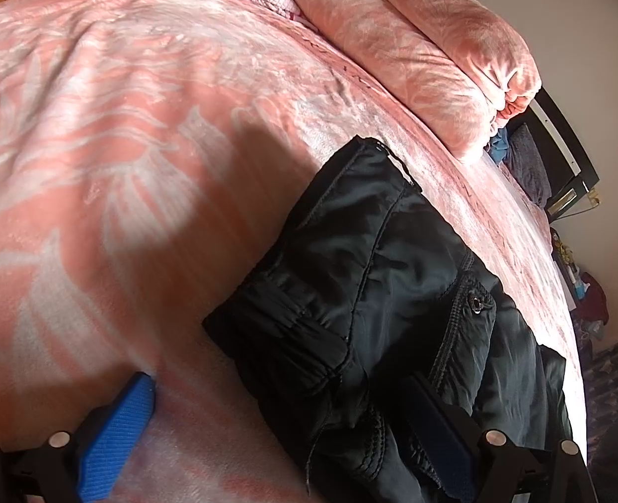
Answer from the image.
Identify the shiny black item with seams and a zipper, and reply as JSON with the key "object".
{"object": "jacket"}
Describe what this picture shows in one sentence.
A gripper with blue pads is positioned over a crumpled black garment on a bed with a pink patterned cover, with rolled pink bedding in the background.
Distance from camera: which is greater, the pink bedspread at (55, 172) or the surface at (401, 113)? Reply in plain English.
the surface at (401, 113)
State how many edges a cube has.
12 edges
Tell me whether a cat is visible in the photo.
No, there isn't one.
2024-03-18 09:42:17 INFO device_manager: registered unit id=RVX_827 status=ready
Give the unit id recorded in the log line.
RVX_827
